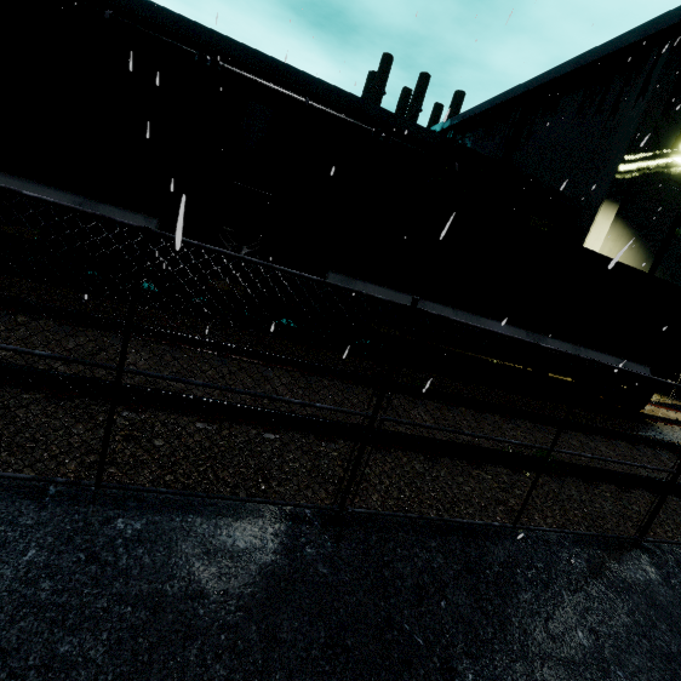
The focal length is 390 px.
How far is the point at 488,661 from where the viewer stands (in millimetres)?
3161

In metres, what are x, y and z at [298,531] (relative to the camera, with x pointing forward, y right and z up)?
(3.48, -0.36, -1.70)

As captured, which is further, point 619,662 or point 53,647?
point 619,662

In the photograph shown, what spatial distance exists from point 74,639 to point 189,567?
28.5 inches

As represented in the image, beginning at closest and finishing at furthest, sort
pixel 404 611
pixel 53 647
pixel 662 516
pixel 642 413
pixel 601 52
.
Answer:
pixel 53 647 → pixel 404 611 → pixel 662 516 → pixel 642 413 → pixel 601 52

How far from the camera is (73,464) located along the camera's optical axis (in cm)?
336

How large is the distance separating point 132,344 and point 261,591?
168 inches

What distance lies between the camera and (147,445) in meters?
3.80

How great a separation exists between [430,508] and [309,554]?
161 centimetres

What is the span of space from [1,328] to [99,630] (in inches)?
174

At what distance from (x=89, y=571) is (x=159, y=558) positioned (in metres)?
0.42

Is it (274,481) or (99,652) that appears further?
(274,481)

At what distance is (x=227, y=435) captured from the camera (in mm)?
4264

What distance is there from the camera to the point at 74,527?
289 centimetres

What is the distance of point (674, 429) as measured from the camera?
12092 millimetres

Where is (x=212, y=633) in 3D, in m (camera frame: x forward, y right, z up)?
(2.47, -0.79, -1.83)

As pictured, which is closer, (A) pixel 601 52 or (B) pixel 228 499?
(B) pixel 228 499

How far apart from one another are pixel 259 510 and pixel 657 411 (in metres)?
17.0

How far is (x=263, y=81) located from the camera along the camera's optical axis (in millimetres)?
21097

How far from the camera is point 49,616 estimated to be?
7.56 ft

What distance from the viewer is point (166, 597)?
8.50ft

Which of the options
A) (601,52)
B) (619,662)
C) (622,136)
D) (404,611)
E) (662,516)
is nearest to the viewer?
(404,611)

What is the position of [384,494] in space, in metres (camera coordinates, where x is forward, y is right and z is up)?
(4.22, 0.49, -1.69)
